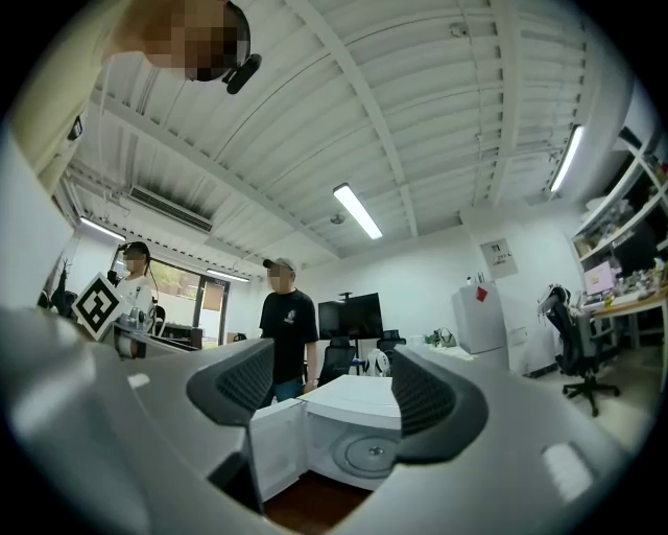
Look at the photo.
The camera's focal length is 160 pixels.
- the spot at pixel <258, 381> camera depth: 0.07 meters
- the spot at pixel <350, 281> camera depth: 3.61 meters
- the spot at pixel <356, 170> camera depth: 2.03 meters
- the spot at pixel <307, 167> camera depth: 1.96 meters
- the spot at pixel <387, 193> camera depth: 2.37 meters
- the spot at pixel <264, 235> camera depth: 3.22 meters
